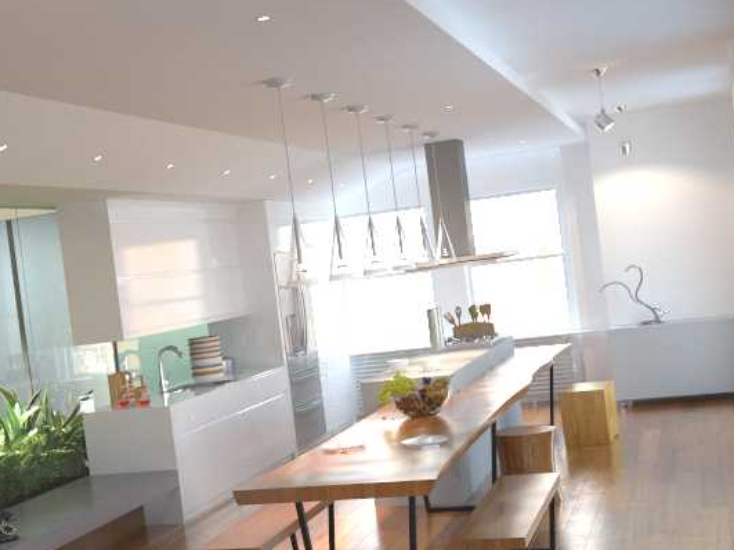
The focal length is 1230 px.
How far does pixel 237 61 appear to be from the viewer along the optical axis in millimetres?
5202

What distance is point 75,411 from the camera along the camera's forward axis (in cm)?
832

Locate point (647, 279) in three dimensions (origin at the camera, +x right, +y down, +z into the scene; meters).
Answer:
(2.62, 0.05, 11.88)

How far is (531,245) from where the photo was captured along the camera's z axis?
42.0ft

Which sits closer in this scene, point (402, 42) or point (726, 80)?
point (402, 42)

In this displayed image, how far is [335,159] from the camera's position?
10.3m

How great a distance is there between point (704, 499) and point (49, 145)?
4260 millimetres

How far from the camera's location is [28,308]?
787 cm

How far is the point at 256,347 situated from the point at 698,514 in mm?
4698

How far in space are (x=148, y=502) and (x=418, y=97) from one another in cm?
333

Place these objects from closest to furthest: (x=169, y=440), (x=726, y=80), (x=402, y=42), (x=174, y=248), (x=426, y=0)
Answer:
(x=426, y=0) → (x=402, y=42) → (x=169, y=440) → (x=174, y=248) → (x=726, y=80)

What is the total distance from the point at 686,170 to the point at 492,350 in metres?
3.24

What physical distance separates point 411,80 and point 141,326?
3.10m

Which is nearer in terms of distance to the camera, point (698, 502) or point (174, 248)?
point (698, 502)

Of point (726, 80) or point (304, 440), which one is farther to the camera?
point (304, 440)

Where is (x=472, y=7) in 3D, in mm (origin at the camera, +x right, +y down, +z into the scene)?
(471, -1216, 5701)

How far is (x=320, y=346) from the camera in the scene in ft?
38.4

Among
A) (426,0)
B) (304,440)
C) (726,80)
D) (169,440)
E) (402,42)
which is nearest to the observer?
(426,0)

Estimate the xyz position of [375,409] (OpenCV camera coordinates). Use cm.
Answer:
(5, 89, 809)

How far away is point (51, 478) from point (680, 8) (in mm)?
4764

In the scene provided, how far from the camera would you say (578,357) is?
41.3ft

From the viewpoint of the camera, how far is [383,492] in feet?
16.6

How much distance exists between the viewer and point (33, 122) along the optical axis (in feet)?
18.7
